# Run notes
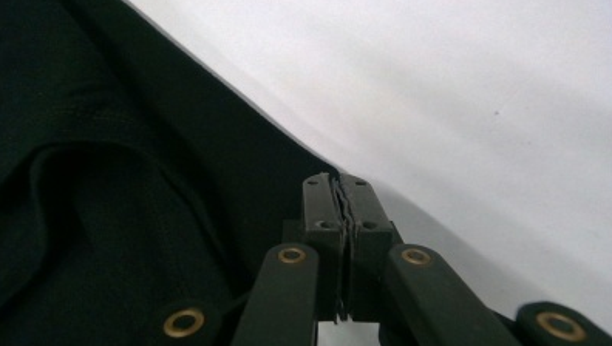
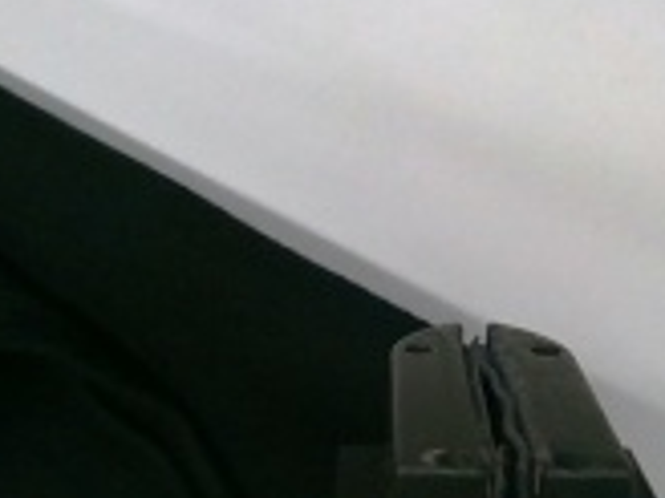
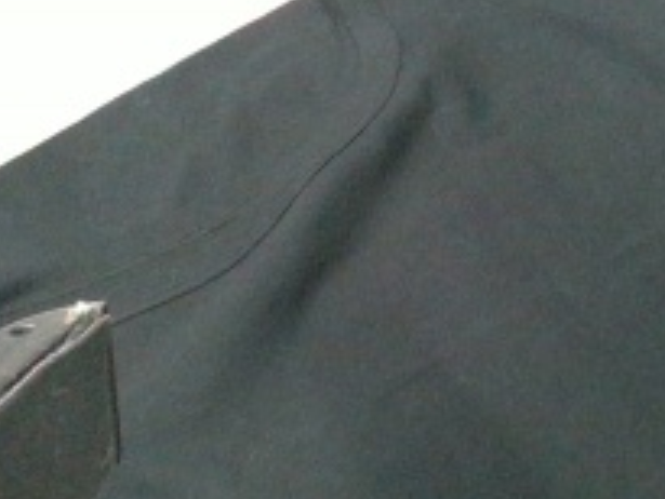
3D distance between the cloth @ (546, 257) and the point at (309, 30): 15.0 cm
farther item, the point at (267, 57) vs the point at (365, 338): the point at (267, 57)
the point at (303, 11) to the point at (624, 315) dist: 19.4 cm
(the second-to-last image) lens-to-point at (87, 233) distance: 19.5 cm
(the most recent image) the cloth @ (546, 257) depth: 22.4 cm
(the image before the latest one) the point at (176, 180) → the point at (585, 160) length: 9.2 cm
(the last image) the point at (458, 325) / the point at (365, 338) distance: 3.0 cm
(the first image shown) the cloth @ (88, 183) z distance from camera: 13.6 cm
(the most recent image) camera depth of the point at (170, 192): 27.4 cm
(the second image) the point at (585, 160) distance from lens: 19.5 cm
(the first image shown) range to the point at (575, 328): 5.4 cm
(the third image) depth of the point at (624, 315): 20.7 cm
